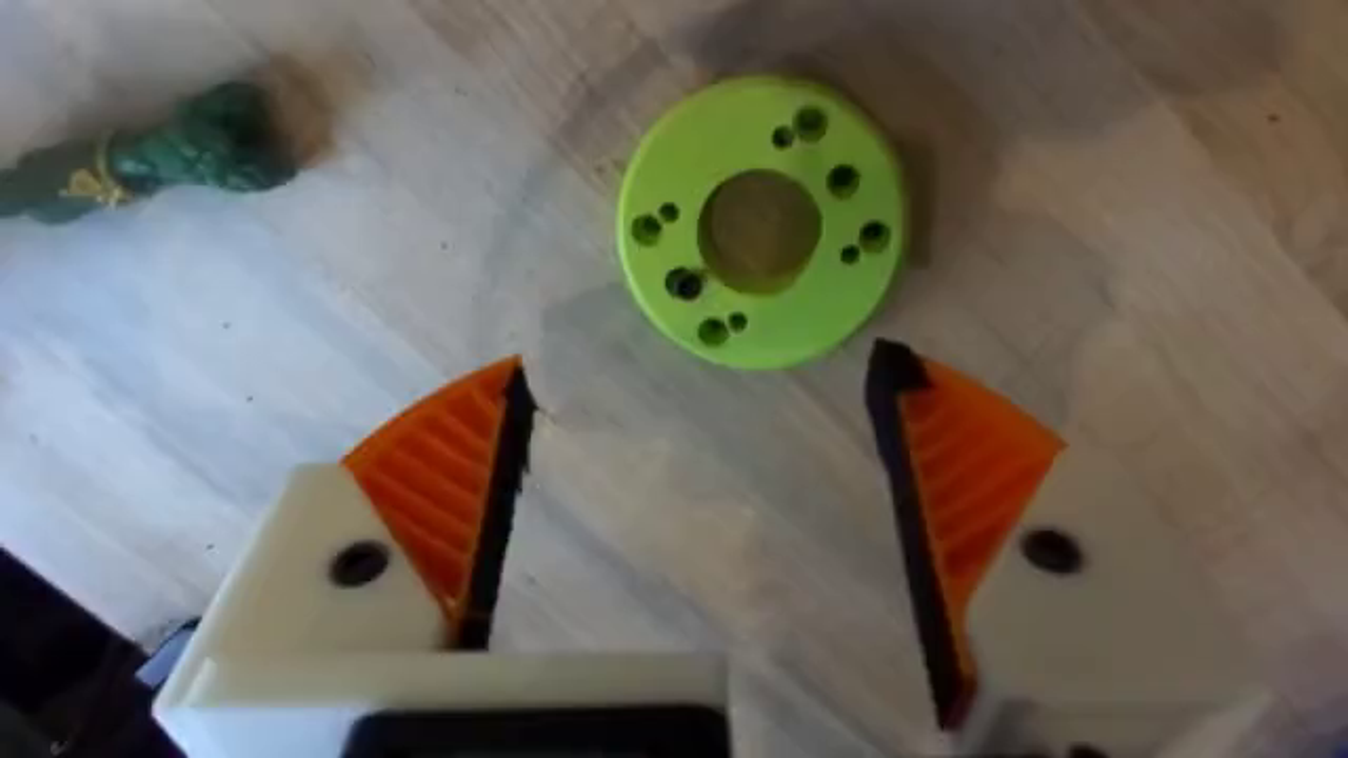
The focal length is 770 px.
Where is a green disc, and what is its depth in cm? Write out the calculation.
Location: (769, 127)
Edge pixels: (762, 78), (762, 367)
Span in the image = 367 - 78 = 289 px
Real span: about 9.0 cm
Depth = focal length * real span / span in the image = 770 * 9.0 / 289 = 24.0 cm
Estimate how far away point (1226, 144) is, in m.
0.239
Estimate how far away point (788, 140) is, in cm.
23.6
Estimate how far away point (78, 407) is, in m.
0.313
